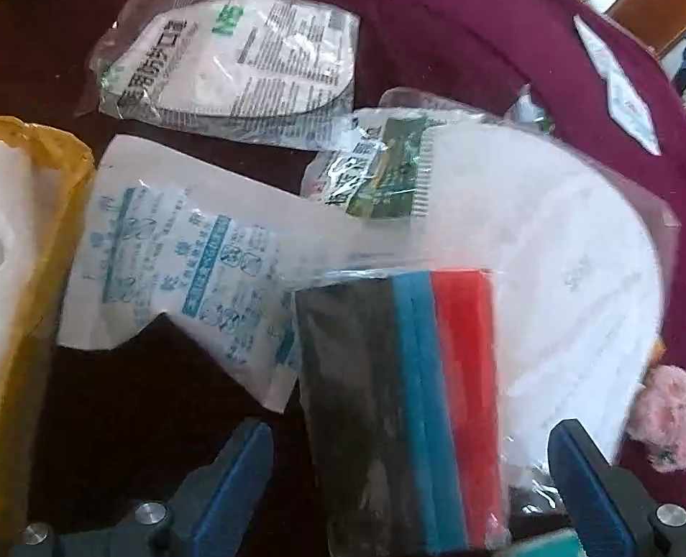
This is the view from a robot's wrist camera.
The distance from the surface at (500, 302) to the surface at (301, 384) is 2.6 inches.
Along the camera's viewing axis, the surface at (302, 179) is 6.7 inches out.
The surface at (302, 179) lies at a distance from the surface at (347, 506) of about 4.7 inches.
